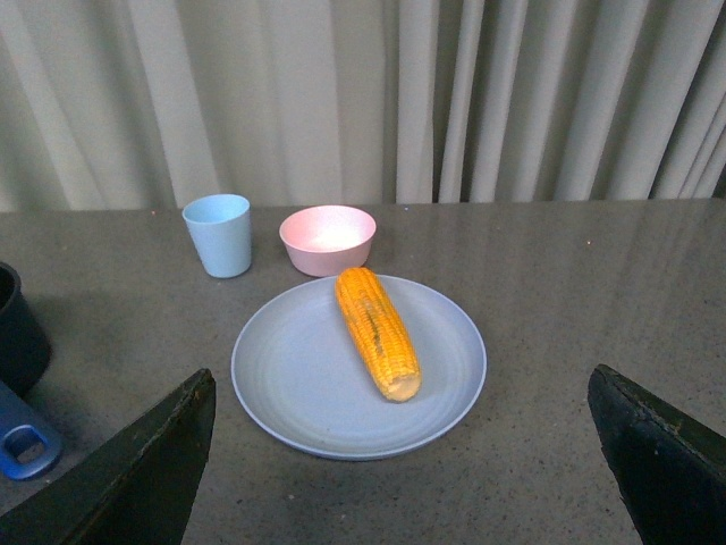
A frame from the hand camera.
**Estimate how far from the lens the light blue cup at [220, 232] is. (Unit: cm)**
Around 50.2 cm

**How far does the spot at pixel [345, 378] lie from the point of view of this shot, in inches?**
Around 15.7 in

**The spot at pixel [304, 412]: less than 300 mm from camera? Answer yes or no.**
No

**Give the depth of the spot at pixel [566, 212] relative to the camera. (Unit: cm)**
Around 68.3 cm

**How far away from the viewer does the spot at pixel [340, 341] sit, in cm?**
Around 43.9 cm

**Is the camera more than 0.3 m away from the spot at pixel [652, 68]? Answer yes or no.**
Yes

